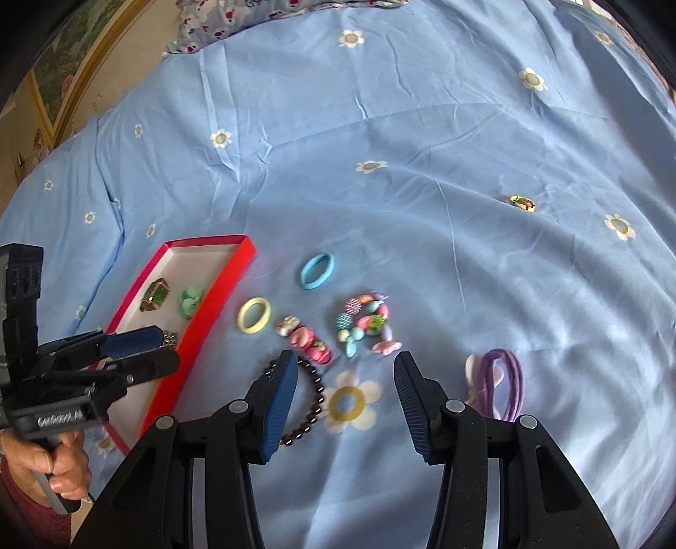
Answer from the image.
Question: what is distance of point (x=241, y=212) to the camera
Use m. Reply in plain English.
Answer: Looks like 0.394 metres.

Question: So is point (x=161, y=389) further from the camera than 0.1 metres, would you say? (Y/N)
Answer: Y.

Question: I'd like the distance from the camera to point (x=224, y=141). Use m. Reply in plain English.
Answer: Depth: 0.422 metres.

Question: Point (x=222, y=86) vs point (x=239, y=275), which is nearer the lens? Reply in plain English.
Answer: The nearer one is point (x=239, y=275).

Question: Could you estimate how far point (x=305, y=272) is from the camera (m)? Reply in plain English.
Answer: I'd say 0.250 metres.

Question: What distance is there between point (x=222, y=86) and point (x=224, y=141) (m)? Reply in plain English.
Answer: They're about 0.137 metres apart.

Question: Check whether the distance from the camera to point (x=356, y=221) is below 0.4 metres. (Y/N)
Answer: Y.

